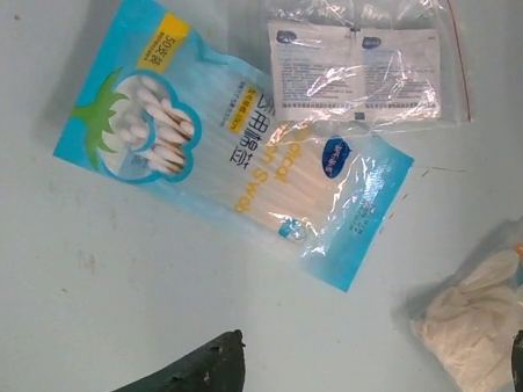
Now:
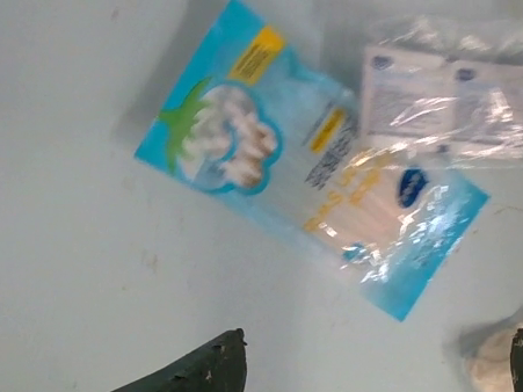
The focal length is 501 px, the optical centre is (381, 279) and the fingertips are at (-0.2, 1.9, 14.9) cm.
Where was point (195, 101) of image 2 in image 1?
[108, 94]
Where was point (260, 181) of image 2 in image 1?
[184, 166]
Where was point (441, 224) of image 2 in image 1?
[371, 191]
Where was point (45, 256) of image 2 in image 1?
out of view
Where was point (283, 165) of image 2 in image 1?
[204, 148]
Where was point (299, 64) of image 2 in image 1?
[206, 47]
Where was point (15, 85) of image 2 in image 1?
out of view
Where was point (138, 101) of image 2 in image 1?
[52, 101]
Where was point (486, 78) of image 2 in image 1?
[391, 43]
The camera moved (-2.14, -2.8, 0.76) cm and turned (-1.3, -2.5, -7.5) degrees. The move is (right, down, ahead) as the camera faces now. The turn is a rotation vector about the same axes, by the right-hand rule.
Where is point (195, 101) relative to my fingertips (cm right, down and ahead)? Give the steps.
Same point in image 1: (108, 94)
Lens distortion: small
Without the rotation = (108, 94) rotated by (1.3, 2.5, 7.5) degrees = (160, 53)
Disparity in y = 53 - 101 = -48 px
Pixels from centre = 53 - 279 = -226 px
Depth = (focal length * move down - pixels from centre * move ahead) / disparity = (501 * (-2.8) - (-226) * 0.76) / (-48) = (-1402.8 - (-171.76)) / (-48) = -1231.04 / (-48) = 25.6 cm
Right of the camera = (x - centre x) * depth / focal length = (195 - 381) * 25.6 / 501 = -9.5 cm
Down from the camera = (y - centre y) * depth / focal length = (101 - 279) * 25.6 / 501 = -9.1 cm
From the fingertips = (right, down, depth) - fingertips = (-9.5, -9.1, 25.6) - (-0.2, 1.9, 14.9) = (-9.3, -11.0, 10.7) cm
Would closing now pinch that exact spot? no
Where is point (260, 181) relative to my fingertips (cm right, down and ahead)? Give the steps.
Same point in image 1: (184, 166)
Lens distortion: small
Without the rotation = (184, 166) rotated by (1.3, 2.5, 7.5) degrees = (225, 133)
Disparity in y = 133 - 181 = -48 px
Pixels from centre = 133 - 279 = -146 px
Depth = (focal length * move down - pixels from centre * move ahead) / disparity = (501 * (-2.8) - (-146) * 0.76) / (-48) = (-1402.8 - (-110.96)) / (-48) = -1291.84 / (-48) = 26.9 cm
Right of the camera = (x - centre x) * depth / focal length = (260 - 381) * 26.9 / 501 = -6.5 cm
Down from the camera = (y - centre y) * depth / focal length = (181 - 279) * 26.9 / 501 = -5.3 cm
From the fingertips = (right, down, depth) - fingertips = (-6.5, -5.3, 26.9) - (-0.2, 1.9, 14.9) = (-6.3, -7.2, 12.0) cm
Would closing now pinch that exact spot? no
